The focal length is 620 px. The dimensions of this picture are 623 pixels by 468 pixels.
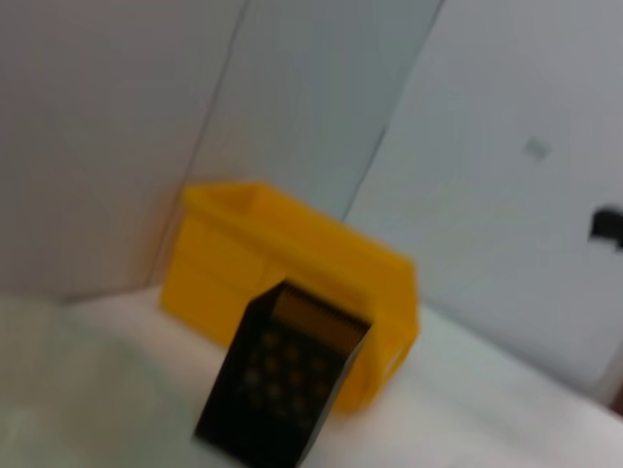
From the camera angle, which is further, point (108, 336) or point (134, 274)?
point (134, 274)

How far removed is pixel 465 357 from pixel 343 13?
41.7 centimetres

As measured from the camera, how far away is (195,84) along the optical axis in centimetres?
51.0

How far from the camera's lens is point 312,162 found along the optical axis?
0.75 meters

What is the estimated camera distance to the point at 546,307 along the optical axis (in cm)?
83.2

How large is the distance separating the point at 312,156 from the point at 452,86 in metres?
0.24

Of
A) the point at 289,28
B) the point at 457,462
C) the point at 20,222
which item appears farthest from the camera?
the point at 289,28

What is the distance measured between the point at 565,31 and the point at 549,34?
19 millimetres

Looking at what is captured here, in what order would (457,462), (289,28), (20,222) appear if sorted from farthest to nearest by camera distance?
(289,28) > (457,462) > (20,222)

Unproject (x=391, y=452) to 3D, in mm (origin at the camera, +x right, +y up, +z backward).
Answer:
(63, -172, -497)

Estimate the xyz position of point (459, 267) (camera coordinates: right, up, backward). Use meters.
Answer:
(0.203, -0.047, -0.868)

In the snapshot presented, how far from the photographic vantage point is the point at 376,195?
2.955 ft

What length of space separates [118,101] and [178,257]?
147mm

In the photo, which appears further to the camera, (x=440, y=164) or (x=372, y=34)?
(x=440, y=164)

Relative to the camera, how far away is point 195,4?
0.47 metres

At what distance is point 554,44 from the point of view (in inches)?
31.08

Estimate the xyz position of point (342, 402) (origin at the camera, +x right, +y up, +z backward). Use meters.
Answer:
(0.025, -0.138, -0.512)

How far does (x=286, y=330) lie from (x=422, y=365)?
13.17 inches

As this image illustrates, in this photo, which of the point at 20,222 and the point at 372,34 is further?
the point at 372,34

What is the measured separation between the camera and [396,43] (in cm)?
78.3

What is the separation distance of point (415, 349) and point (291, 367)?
35.7cm

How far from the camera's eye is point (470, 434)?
581 mm

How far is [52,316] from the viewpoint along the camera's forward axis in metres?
0.38
